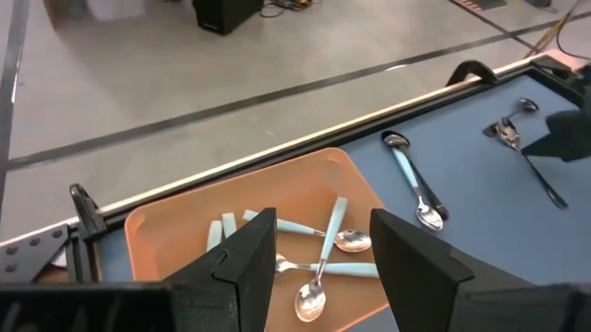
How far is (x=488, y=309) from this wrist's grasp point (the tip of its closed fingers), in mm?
63

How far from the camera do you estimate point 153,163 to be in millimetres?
1504

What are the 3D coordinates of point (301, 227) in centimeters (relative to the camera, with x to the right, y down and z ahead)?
(0.4, 7.1, 36.5)

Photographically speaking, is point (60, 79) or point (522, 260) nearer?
point (522, 260)

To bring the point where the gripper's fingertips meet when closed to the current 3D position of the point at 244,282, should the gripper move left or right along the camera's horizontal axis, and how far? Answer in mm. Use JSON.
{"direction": "left", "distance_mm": 21}

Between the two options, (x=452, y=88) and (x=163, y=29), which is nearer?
(x=452, y=88)

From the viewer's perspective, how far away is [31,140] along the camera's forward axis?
5.050 feet

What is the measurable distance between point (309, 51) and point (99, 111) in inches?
58.56

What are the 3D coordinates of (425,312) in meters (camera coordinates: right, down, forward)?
(0.030, 0.034, 0.070)

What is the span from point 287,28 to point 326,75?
710 mm

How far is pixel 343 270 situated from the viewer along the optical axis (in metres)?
0.34

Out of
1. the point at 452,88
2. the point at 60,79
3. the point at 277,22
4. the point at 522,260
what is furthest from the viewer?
the point at 277,22

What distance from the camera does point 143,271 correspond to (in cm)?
29.9

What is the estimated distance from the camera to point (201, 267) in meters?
0.06

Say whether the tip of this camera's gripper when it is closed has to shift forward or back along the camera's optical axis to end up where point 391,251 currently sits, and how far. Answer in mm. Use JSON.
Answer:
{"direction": "back", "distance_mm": 23}

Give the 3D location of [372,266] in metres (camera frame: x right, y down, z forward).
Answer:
(0.085, 0.110, 0.340)

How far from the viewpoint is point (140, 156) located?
1.53 meters

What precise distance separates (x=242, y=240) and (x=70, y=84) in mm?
2312

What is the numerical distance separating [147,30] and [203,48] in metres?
0.50

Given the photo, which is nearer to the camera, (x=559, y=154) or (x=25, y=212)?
(x=559, y=154)

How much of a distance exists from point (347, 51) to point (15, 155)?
2.18m

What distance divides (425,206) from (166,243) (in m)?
0.33

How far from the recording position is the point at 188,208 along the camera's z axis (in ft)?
1.13

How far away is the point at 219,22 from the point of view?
2252 millimetres

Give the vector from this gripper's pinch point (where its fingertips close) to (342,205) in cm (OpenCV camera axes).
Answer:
(4.6, 2.7, 27.3)

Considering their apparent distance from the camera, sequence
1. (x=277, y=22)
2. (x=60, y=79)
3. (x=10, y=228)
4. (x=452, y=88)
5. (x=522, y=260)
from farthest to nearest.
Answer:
1. (x=277, y=22)
2. (x=60, y=79)
3. (x=10, y=228)
4. (x=452, y=88)
5. (x=522, y=260)

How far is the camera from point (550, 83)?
2.023ft
